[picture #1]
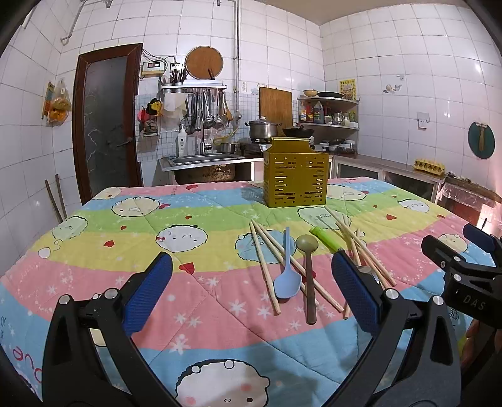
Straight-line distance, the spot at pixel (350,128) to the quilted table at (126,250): 244 centimeters.
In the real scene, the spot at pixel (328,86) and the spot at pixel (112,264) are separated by 280 centimeters, point to point.
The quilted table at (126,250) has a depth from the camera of 26 centimeters.
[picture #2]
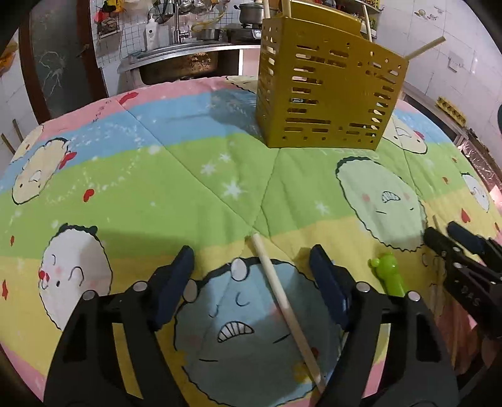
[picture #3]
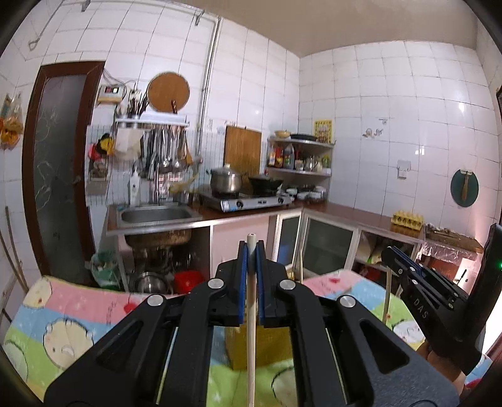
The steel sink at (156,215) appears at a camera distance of 110 centimeters.
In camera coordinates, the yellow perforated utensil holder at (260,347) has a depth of 24 centimeters.
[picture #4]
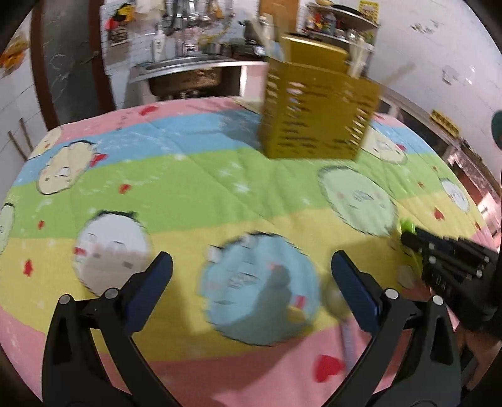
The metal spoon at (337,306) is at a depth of 12 centimeters.
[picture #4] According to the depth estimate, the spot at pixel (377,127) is 36 centimeters from the camera.
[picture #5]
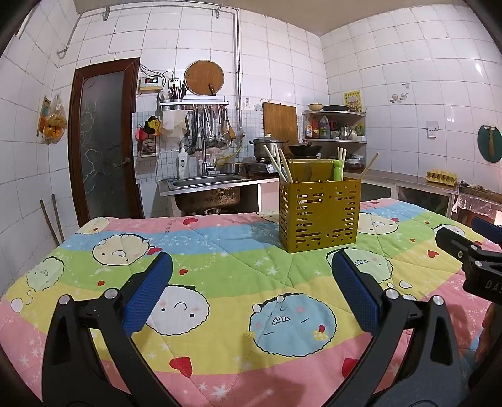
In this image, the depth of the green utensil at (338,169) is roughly 38 centimeters.
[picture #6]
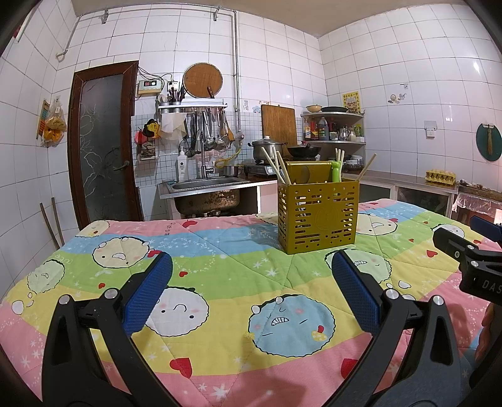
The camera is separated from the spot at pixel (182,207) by 115 centimeters.
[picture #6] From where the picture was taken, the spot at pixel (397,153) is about 154 centimeters away.
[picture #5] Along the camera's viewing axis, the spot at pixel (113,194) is 131 centimeters out.
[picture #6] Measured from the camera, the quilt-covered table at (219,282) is 26 centimeters away.
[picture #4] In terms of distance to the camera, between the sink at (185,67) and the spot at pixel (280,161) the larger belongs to the sink at (185,67).
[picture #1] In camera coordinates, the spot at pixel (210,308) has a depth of 18 centimeters.
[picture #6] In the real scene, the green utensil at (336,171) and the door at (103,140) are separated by 165 centimeters, point to point.
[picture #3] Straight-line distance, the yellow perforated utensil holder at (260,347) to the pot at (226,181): 119 centimeters.
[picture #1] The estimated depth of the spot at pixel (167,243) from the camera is 29 centimeters.
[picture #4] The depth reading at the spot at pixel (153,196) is 19 centimeters.
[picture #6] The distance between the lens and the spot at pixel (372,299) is 6 centimeters.
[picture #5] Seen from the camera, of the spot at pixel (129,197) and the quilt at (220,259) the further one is the spot at pixel (129,197).
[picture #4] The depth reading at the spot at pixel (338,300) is 13 centimeters.
